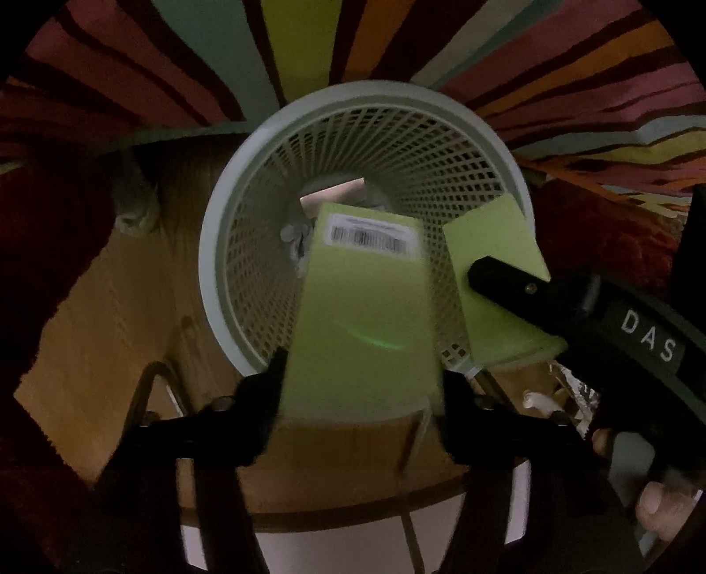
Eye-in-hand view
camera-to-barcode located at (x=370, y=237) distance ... 94mm.
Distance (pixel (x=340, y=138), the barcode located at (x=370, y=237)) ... 153mm.
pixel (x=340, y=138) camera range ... 203mm.
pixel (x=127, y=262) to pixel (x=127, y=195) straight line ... 136mm.
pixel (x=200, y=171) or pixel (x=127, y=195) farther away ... Pixel (x=200, y=171).
